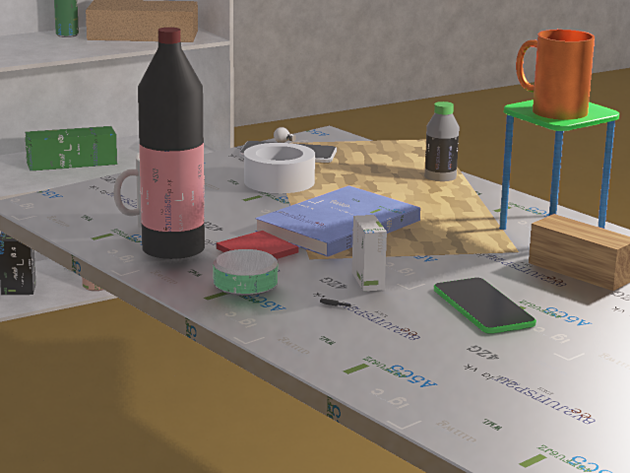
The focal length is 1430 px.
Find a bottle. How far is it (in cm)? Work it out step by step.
Pixel: (442, 144)
Endpoints: (440, 181), (443, 102)
Apparent size = √((443 − 440)² + (181 − 102)²) = 79 px
Actual size ≈ 12.7 cm
Distance = focal length × actual size ÷ apparent size = 1430 × 12.7 ÷ 79 = 229.9 cm
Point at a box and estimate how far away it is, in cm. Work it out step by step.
Pixel: (369, 252)
Endpoints: (368, 291), (370, 215)
Apparent size = √((370 − 368)² + (291 − 215)²) = 76 px
Actual size ≈ 10.2 cm
Distance = focal length × actual size ÷ apparent size = 1430 × 10.2 ÷ 76 = 191.9 cm
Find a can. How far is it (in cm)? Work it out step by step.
Pixel: (245, 272)
Endpoints: (214, 272), (277, 272)
Apparent size = 277 − 214 = 63 px
Actual size ≈ 8.2 cm
Distance = focal length × actual size ÷ apparent size = 1430 × 8.2 ÷ 63 = 186.1 cm
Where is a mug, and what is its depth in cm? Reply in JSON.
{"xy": [559, 73], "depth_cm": 196.6}
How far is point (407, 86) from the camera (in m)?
5.011
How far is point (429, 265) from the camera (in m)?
1.969
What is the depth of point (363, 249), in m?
1.862
